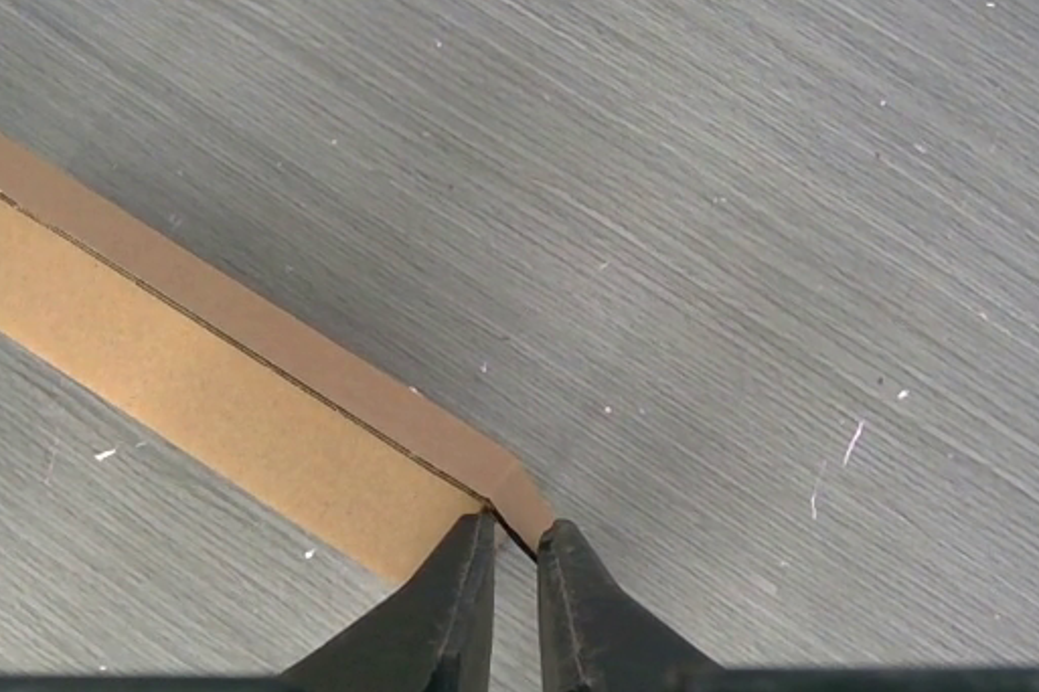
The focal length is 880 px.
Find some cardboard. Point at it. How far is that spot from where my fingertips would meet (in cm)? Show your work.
Where the fingertips would meet: at (510, 536), depth ≈ 14.9 cm
Cardboard: at (195, 357), depth ≈ 16.5 cm
Forward = object depth - fingertip depth = 16.5 - 14.9 = 1.6 cm
Right of the fingertips ≈ -6.0 cm
Down from the fingertips ≈ -3.2 cm
Total distance = sqrt(forward^2 + right^2 + down^2) = sqrt(1.6^2 + (-6.0)^2 + (-3.2)^2) = 7.0 cm
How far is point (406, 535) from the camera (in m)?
0.164
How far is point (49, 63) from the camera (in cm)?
31.7
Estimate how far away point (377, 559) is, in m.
0.165
